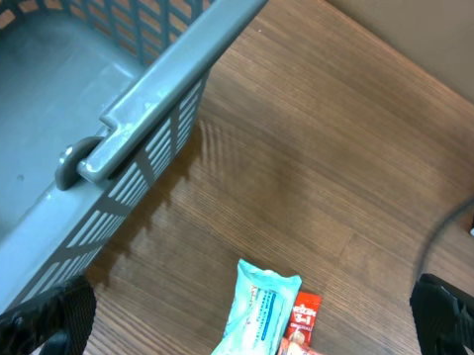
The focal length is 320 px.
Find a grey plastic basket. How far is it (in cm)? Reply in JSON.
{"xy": [54, 64], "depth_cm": 36.9}
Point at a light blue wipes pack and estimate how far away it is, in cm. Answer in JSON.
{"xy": [266, 291], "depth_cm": 37.0}
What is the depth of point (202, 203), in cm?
39.1
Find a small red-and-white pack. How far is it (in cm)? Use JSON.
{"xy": [308, 301], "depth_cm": 38.5}
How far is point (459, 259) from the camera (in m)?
0.436
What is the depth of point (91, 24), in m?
0.370
